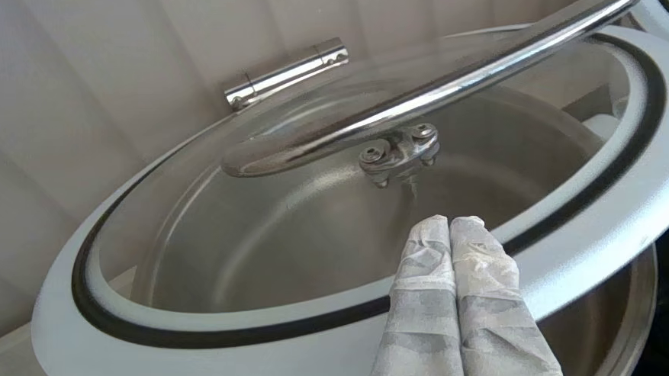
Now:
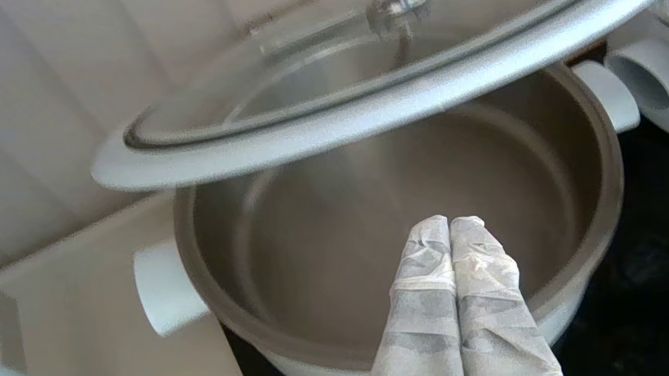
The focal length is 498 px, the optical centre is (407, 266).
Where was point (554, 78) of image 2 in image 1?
[561, 132]
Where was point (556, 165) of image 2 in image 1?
hidden
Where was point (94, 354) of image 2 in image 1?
out of view
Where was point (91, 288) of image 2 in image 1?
out of view
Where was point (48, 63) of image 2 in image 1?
out of view
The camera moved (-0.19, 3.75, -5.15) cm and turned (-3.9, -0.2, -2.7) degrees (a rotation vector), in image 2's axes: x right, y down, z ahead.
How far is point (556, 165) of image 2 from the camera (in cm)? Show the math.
Same point in image 1: hidden, so can't triangulate
Depth by eye: about 43.5 cm
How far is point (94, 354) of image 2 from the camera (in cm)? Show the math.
Same point in image 1: out of view, so can't triangulate
Depth by eye: about 43.3 cm
